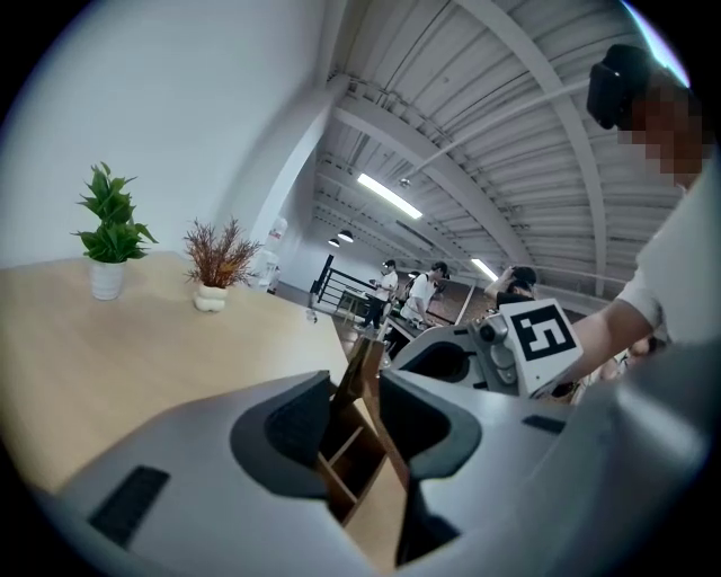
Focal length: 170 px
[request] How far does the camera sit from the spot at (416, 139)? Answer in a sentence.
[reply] It's roughly 1.54 m from the lens.
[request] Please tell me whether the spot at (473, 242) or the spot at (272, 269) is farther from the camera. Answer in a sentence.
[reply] I think the spot at (473, 242).
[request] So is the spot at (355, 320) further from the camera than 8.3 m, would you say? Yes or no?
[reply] no
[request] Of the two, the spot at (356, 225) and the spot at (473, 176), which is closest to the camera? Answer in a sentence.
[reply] It looks like the spot at (473, 176) is nearer.
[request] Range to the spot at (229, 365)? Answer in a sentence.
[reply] It's 0.30 m away.
